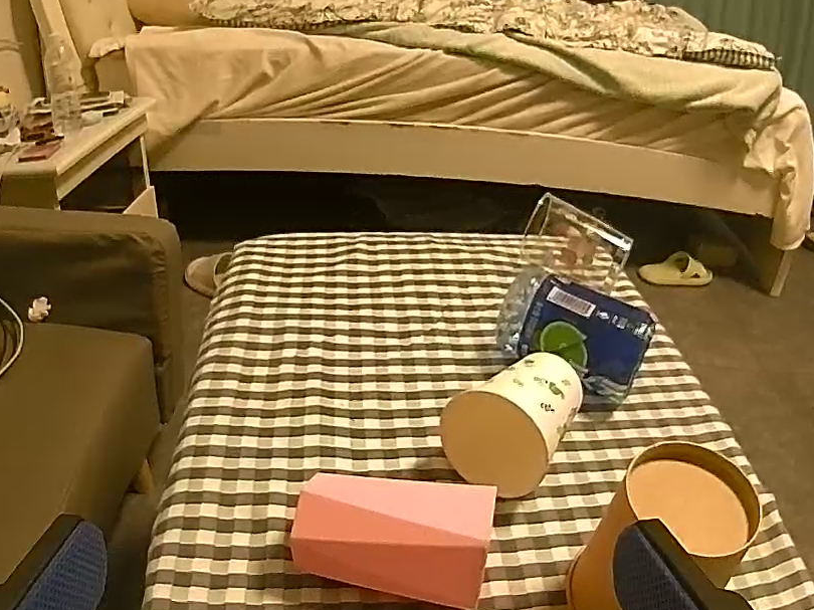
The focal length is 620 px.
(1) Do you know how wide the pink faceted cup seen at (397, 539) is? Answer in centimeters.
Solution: Around 5.6 cm
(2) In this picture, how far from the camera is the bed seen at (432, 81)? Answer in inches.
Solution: Around 53.7 in
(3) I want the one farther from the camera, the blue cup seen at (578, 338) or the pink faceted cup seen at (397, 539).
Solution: The blue cup
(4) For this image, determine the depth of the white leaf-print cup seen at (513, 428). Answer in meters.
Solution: Around 0.335 m
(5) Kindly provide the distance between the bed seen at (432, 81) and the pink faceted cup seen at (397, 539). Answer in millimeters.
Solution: Around 1310 mm
